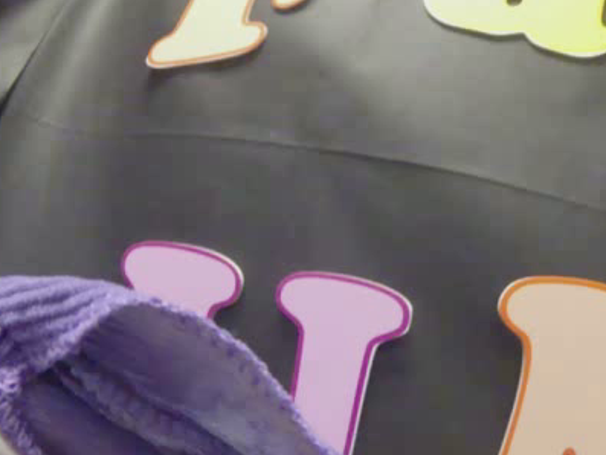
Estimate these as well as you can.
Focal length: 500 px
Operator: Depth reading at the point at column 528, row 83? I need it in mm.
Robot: roughly 456 mm
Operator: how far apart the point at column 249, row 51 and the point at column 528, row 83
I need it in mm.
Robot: roughly 320 mm
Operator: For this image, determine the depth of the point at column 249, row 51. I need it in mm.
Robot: roughly 555 mm
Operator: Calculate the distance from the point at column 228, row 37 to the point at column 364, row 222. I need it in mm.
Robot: roughly 343 mm
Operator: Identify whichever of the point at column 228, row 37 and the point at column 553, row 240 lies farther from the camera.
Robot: the point at column 228, row 37
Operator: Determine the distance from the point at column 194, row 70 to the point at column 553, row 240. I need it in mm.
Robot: roughly 458 mm
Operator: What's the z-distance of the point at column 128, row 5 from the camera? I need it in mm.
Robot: roughly 672 mm
